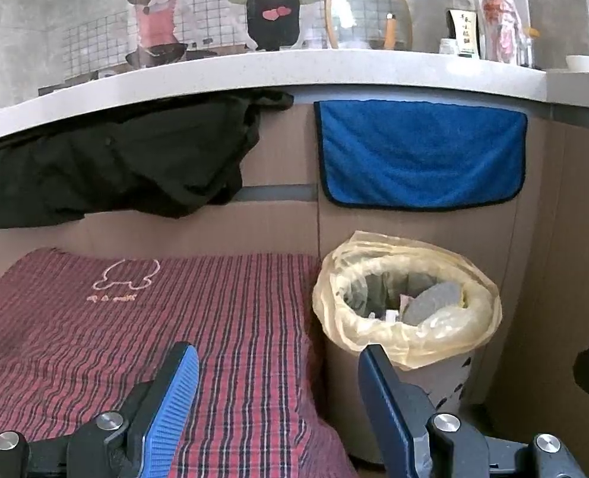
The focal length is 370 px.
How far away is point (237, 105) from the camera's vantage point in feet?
1.660

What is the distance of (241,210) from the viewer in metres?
0.602

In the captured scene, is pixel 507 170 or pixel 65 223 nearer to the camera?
pixel 507 170

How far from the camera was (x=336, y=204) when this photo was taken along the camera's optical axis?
0.584m

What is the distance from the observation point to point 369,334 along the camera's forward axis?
16.20 inches

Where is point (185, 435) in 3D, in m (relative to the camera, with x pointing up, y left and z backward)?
(-0.175, 0.096, -0.281)

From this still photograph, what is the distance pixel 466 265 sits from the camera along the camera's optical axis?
52.7 centimetres

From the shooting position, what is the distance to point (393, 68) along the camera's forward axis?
1.587ft

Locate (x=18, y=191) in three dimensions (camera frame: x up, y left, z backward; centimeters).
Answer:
(10.0, 53.9, -56.3)

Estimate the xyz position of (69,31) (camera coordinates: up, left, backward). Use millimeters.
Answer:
(758, 787, -966)

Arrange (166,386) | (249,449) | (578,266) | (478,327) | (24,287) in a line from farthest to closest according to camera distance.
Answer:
(24,287) → (578,266) → (478,327) → (249,449) → (166,386)

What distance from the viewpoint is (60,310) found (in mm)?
470

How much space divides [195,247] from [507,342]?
0.672 meters

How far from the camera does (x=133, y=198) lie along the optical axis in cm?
57.4

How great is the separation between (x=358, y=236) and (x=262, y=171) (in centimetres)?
19.1

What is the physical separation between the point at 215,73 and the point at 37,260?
19.47 inches

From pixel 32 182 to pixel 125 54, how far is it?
0.678 metres

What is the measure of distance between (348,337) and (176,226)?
1.196 ft

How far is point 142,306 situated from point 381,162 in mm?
417

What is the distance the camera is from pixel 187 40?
99.7 centimetres

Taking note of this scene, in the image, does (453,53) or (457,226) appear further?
(453,53)

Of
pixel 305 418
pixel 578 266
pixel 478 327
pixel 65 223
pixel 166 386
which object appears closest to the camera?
pixel 166 386

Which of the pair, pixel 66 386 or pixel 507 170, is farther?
pixel 507 170
